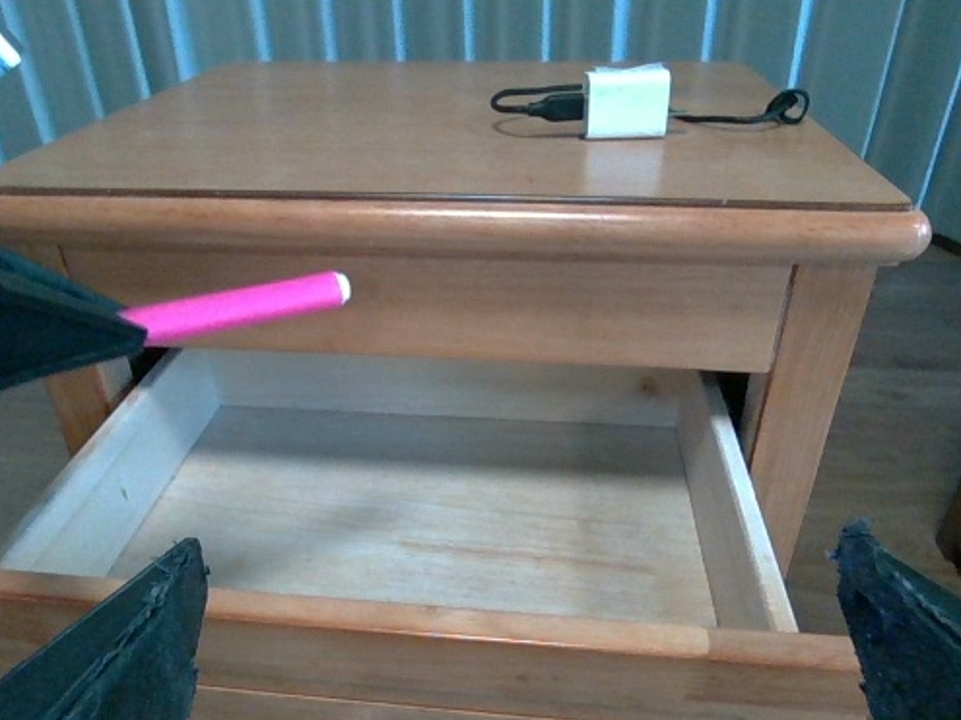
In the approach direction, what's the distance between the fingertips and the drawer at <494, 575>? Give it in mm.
245
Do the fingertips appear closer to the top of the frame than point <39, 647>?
yes
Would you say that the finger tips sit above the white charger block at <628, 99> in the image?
no
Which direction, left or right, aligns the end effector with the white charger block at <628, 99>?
right
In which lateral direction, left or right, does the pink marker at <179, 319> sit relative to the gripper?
left
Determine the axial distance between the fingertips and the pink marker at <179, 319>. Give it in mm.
177
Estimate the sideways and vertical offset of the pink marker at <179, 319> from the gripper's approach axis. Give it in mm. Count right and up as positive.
(-104, -49)
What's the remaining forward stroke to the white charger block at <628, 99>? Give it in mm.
399
